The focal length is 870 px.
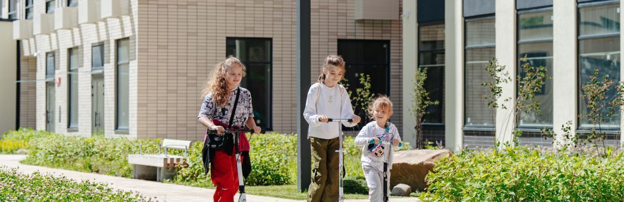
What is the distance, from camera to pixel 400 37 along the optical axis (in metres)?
22.0

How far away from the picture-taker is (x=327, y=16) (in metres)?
21.4

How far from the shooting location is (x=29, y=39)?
29641 millimetres

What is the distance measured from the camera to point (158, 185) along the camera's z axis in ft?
45.6

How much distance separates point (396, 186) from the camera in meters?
12.0

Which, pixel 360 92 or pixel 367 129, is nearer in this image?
pixel 367 129

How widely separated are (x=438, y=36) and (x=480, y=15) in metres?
1.70

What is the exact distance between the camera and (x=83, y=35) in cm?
2452

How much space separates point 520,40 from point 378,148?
9777mm

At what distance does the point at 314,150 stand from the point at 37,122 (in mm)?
22632

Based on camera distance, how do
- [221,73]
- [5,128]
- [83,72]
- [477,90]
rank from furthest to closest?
1. [5,128]
2. [83,72]
3. [477,90]
4. [221,73]

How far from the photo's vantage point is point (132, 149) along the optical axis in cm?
1772

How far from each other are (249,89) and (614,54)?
30.1ft

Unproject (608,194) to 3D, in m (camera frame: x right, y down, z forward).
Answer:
(2.61, 0.82, 7.63)

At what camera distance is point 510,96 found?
17219 mm

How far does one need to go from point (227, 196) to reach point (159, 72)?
43.8ft

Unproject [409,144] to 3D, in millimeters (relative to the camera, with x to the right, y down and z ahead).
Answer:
(2147, 958, 19000)

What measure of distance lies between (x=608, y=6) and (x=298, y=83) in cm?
698

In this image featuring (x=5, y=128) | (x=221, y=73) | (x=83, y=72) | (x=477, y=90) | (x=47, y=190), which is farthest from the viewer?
(x=5, y=128)

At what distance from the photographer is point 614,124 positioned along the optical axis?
15445 millimetres

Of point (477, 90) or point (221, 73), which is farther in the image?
point (477, 90)

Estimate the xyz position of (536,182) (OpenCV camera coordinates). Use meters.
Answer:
(1.97, 0.71, 7.62)

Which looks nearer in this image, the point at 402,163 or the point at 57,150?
the point at 402,163
